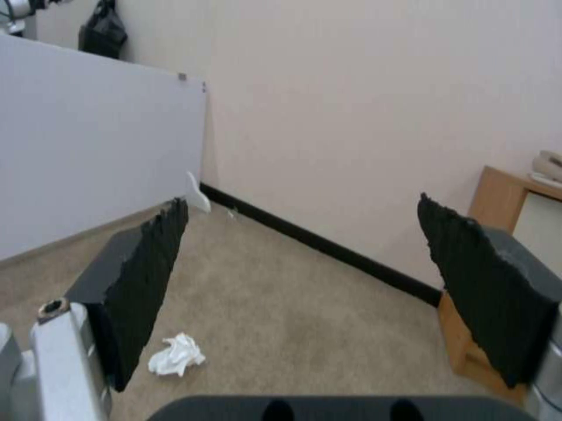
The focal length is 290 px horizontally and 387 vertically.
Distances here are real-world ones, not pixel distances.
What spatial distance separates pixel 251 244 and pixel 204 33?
0.736 meters

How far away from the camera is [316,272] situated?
1.085 m

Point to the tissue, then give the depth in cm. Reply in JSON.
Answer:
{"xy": [176, 354], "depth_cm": 61.0}

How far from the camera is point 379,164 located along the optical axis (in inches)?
43.09

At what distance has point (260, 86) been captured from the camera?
3.950 ft

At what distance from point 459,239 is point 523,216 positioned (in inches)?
31.40

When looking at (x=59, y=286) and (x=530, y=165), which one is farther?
(x=530, y=165)

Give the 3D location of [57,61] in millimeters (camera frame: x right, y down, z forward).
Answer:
(-557, -278, 701)

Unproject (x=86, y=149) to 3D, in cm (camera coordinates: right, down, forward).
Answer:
(-56.8, -13.5, 82.2)

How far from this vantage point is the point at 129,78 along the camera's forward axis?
2.957 feet

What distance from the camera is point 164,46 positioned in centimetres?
135.3

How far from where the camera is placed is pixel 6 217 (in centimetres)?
67.9

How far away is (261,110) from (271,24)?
25.8 centimetres

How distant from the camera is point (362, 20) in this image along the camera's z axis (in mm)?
1021

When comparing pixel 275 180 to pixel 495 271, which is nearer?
pixel 495 271

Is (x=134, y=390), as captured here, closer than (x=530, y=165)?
Yes

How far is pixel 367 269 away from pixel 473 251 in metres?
1.128

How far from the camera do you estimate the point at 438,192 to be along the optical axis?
1.043 metres
